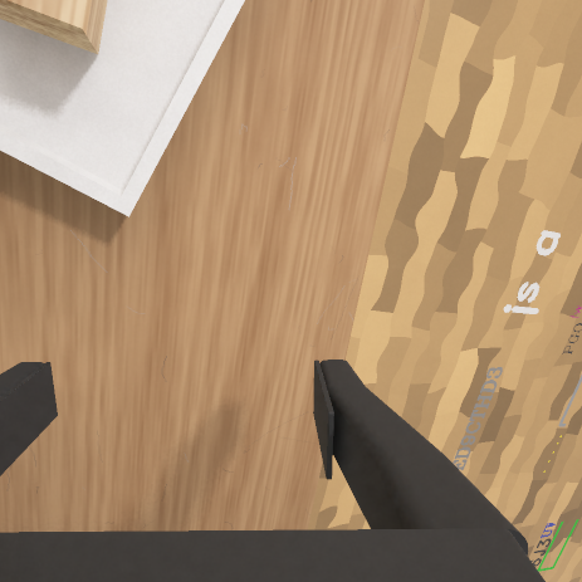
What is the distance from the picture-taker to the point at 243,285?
6.42 inches

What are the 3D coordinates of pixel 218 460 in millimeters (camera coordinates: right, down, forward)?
(-35, 81, 190)

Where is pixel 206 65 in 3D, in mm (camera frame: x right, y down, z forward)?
(-26, -68, 117)

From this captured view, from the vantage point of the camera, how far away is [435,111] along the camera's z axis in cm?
16.4

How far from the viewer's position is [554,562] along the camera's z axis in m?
0.328

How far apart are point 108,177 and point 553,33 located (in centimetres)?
19.0

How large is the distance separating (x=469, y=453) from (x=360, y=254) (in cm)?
15.5

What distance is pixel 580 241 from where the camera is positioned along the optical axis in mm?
216

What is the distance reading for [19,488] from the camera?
0.162 m

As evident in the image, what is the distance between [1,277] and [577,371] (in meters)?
0.306

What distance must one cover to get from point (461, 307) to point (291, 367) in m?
0.093

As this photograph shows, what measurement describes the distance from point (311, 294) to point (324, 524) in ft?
0.467

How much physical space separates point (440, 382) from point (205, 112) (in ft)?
0.585

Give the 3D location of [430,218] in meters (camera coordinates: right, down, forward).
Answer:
(0.063, -0.033, 0.181)

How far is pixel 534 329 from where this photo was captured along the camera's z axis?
0.228 metres

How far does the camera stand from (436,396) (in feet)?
0.729

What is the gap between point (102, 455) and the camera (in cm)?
16.9

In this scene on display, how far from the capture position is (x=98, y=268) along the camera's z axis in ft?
0.467
